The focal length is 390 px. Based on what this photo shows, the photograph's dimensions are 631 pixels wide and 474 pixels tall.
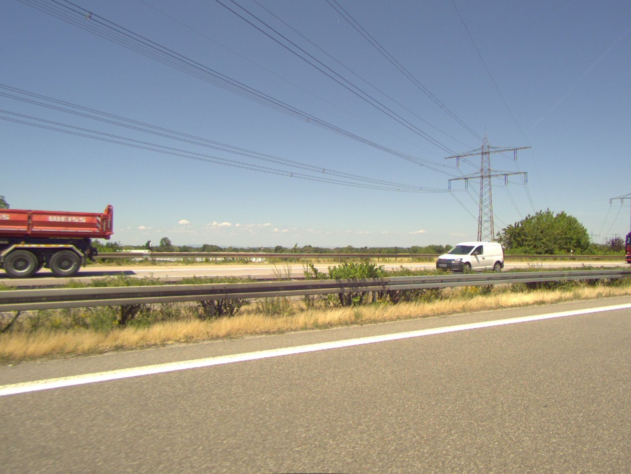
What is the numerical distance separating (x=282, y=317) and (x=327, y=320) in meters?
0.92

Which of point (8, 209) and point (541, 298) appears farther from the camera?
point (8, 209)

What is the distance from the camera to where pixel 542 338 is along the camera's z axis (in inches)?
248

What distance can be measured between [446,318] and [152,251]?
20.3 metres

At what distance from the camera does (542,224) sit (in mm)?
52681

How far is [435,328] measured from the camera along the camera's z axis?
6.82 meters

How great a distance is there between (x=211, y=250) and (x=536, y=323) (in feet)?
69.6

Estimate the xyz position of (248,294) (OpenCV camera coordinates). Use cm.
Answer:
(-132, 108, 756)

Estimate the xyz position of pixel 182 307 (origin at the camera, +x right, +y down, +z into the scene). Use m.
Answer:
(-2.47, 1.25, 7.16)

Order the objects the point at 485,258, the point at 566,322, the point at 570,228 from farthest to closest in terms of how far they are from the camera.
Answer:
the point at 570,228, the point at 485,258, the point at 566,322

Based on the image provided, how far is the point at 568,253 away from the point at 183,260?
45909 mm

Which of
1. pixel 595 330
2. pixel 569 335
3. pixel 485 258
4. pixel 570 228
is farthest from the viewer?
pixel 570 228

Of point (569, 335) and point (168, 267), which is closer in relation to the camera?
point (569, 335)

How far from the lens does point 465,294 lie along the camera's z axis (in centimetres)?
1034

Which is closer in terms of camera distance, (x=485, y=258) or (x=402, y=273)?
(x=402, y=273)

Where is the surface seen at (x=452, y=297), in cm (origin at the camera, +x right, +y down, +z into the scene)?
(339, 144, 963)

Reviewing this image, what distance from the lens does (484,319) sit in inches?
304

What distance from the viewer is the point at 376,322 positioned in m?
7.24

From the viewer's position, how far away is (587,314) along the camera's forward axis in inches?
335

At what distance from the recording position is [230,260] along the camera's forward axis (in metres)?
26.5

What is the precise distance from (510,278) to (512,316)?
4174 mm

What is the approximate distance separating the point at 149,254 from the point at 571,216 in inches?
2234

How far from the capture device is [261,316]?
7.18 meters
